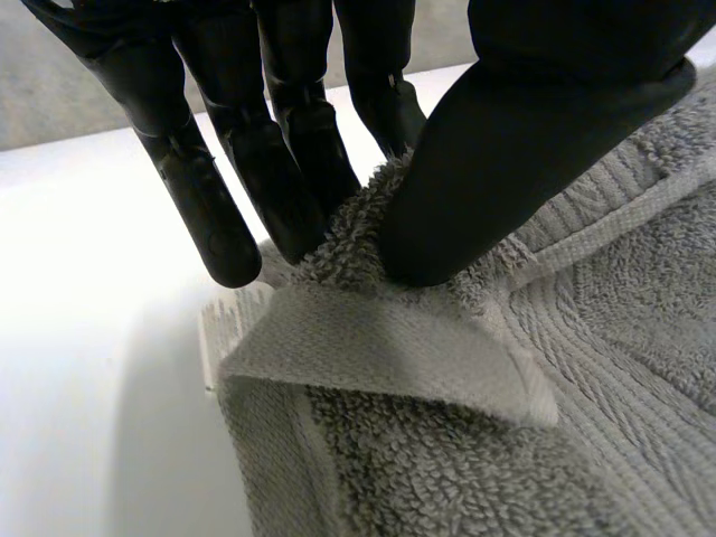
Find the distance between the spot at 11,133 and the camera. 19.7 inches
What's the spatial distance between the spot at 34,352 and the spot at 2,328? 1.4 inches
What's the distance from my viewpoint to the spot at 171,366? 9.1 inches
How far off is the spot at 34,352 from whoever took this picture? 9.4 inches
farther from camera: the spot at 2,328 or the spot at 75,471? the spot at 2,328
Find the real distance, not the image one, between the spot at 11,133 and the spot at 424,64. 20.7 inches
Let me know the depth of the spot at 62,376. 8.9 inches
